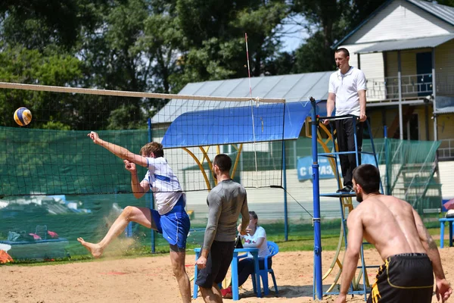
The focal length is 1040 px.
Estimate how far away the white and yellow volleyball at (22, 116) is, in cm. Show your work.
Opposite edges: (22, 107), (22, 126)
Real size ≈ 24.4 cm
Size in the image = 126 - 107 = 19 px
Depth = focal length × real size / size in the image = 1040 × 24.4 / 19 = 1335.6 cm
